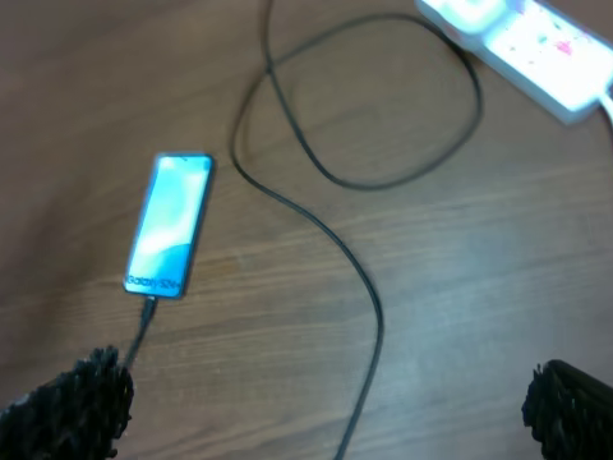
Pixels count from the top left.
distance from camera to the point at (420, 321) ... 33.7 centimeters.
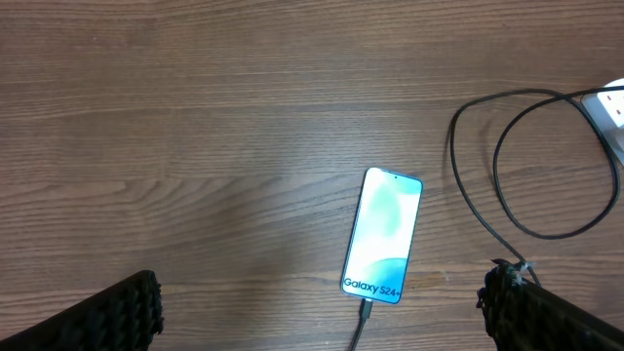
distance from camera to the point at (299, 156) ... 40.2 centimeters.
